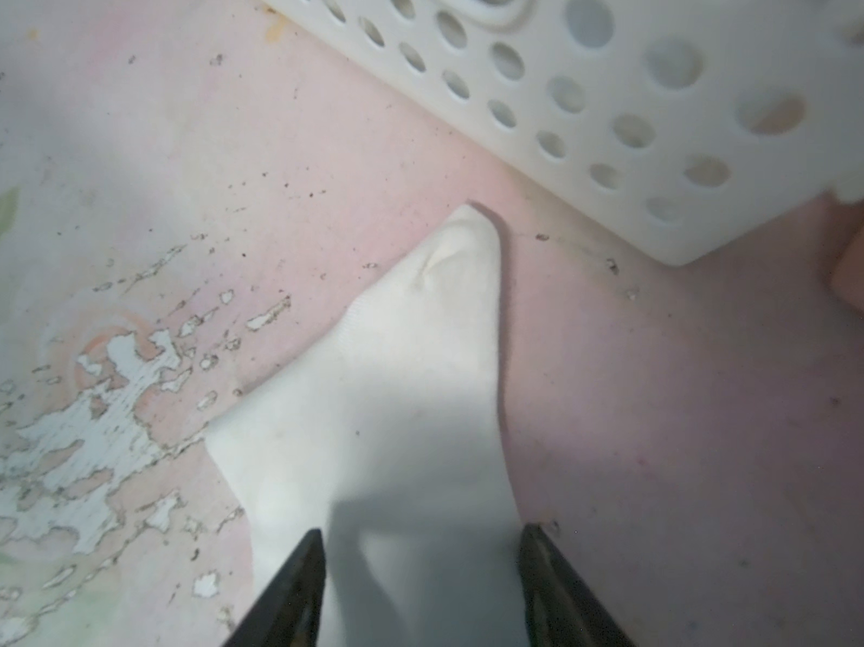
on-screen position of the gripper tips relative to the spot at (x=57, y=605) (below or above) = Above.
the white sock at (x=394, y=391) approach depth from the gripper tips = 2.7 cm.
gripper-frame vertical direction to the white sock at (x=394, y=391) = Up.
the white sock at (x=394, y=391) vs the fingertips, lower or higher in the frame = Higher.
